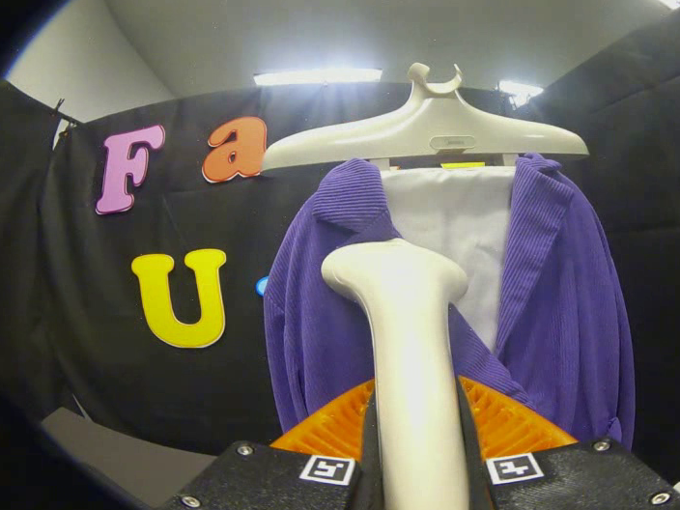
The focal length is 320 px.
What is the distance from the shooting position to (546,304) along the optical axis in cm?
24.9

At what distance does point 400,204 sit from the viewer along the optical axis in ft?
0.954

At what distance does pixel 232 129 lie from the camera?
929 millimetres

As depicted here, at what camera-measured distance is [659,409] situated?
36.1 centimetres

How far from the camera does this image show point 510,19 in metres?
1.553

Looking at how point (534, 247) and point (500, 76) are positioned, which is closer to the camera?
point (534, 247)

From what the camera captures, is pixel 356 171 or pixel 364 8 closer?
pixel 356 171

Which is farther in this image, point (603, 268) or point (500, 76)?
point (500, 76)

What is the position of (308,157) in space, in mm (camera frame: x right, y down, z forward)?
(-38, -118, 328)

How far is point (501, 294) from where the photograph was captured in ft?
0.859

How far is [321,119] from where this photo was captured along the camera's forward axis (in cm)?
95.7

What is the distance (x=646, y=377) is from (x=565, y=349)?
0.575 meters

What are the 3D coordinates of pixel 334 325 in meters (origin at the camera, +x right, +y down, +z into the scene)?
(-0.007, 0.070, 0.274)

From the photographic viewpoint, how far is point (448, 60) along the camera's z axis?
230.4cm

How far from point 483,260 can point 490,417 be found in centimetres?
21.8

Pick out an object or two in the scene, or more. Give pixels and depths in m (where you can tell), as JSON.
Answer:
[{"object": "purple jacket", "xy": [556, 319], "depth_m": 0.247}, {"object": "white panel", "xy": [462, 231], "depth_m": 0.286}, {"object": "garment steamer", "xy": [413, 384]}]

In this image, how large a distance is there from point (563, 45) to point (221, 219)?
3.205 m

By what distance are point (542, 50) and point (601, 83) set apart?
2.416 m
